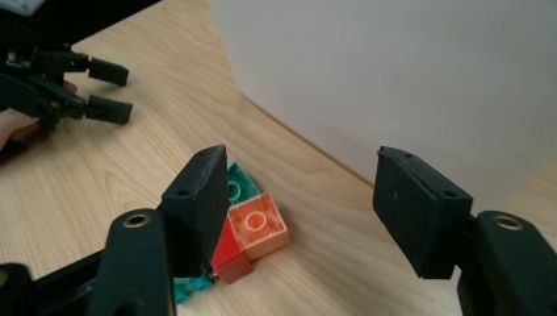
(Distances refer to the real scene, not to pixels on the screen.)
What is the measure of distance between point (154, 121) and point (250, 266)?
19.7 centimetres

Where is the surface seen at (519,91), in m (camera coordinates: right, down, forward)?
(0.080, -0.022, 0.094)

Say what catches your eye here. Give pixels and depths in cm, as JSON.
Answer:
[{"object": "orange studded brick", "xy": [259, 228], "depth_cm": 17.7}, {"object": "red brick", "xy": [230, 258], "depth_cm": 16.0}]

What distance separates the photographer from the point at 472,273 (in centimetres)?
6.8

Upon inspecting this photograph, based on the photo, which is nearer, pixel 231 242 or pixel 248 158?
pixel 231 242

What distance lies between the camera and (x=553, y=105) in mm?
91

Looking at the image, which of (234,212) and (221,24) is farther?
(221,24)

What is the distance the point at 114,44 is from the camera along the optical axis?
435mm

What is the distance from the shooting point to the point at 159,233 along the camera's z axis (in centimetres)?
6.3

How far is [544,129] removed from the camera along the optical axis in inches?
3.84

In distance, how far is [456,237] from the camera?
0.074 metres

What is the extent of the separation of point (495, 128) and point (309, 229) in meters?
0.123

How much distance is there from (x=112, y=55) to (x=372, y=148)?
40.7cm

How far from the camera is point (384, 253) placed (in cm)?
17.8

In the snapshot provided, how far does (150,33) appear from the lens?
437 mm

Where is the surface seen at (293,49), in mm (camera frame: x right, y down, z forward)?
(9, -64, 168)

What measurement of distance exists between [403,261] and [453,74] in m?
0.117

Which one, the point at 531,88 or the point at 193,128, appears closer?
the point at 531,88
